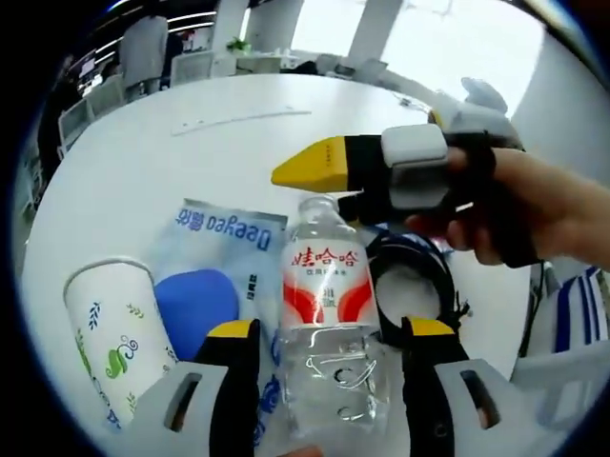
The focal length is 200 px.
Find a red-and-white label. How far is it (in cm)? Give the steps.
Pixel: (327, 276)
Edge pixels: (283, 284), (370, 281)
Size in the image = sqrt((370 - 283)^2 + (284 - 281)^2) = 87 px
True size ≈ 4.5 cm
Depth = focal length * true size / size in the image = 200 * 4.5 / 87 = 10.3 cm
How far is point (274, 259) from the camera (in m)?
0.14
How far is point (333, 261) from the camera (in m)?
0.10
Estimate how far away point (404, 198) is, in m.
0.11
